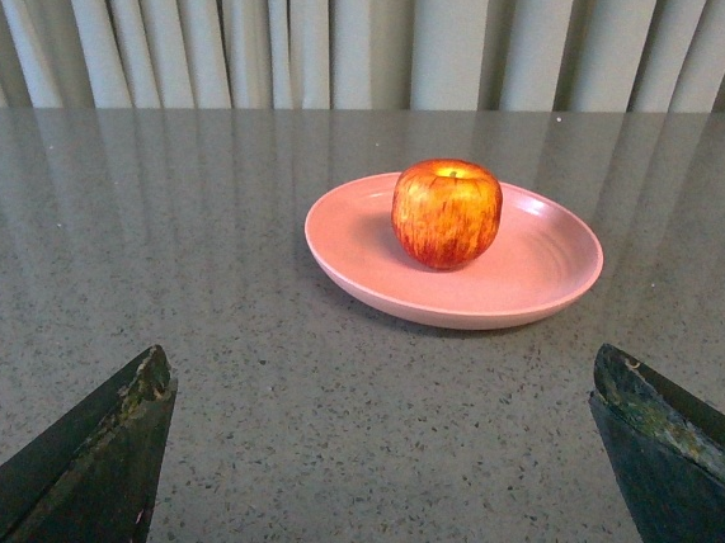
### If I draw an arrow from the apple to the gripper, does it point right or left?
left

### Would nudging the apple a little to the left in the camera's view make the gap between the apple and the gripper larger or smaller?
smaller

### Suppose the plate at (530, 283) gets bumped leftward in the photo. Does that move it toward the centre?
yes

